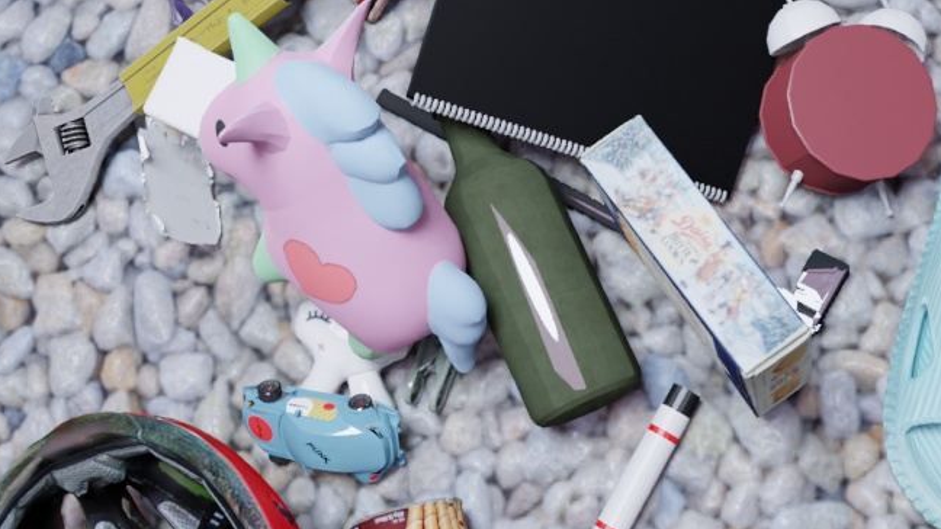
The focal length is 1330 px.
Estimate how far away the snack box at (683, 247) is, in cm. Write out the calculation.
Edge pixels: (607, 133), (799, 390)
Physical size ≈ 17.4 cm
Size in pixels = sqrt((799 - 607)^2 + (390 - 133)^2) = 321 px
Distance from the camera = focal length * physical size / size in pixels = 1330 * 17.4 / 321 = 72.1 cm
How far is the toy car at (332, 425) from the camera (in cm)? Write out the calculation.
Edge pixels: (242, 418), (401, 443)
Physical size ≈ 9.8 cm
Size in pixels = sqrt((401 - 242)^2 + (443 - 418)^2) = 161 px
Distance from the camera = focal length * physical size / size in pixels = 1330 * 9.8 / 161 = 81.0 cm
